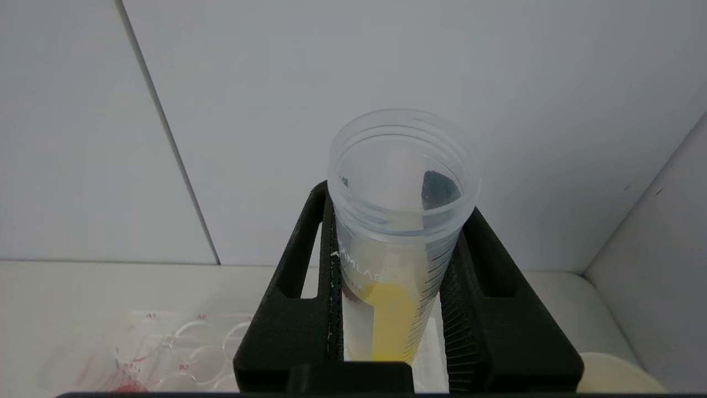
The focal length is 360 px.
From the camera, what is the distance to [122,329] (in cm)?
33.3

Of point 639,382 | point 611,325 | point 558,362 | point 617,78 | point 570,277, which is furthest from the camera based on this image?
point 570,277

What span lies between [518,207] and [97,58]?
1.135ft

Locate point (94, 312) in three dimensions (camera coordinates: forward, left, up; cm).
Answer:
(34.7, 25.4, -10.6)

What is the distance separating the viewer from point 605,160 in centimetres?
29.0

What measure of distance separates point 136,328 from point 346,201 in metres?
0.339

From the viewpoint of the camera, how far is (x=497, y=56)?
0.233 m

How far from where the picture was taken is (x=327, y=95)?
0.252 meters

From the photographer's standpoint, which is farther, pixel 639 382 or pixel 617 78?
pixel 617 78

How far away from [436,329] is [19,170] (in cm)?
39.0

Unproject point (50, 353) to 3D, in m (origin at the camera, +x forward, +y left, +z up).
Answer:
(0.317, 0.271, -0.133)

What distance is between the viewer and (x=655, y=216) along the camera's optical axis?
1.001 feet

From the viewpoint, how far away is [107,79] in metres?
0.244

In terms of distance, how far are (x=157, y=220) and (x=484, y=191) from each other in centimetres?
30.2

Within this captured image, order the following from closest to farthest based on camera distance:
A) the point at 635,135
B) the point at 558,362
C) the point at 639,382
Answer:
the point at 558,362
the point at 639,382
the point at 635,135

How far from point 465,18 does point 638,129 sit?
167 mm

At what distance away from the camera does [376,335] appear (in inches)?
4.64

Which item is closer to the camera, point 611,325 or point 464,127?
point 464,127

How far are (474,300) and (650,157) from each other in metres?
0.304

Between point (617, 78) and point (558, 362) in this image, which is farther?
point (617, 78)

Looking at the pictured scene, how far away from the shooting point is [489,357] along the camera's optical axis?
0.221 ft

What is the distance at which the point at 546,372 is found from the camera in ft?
0.210

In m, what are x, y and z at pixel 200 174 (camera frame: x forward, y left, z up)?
(0.301, 0.131, 0.025)
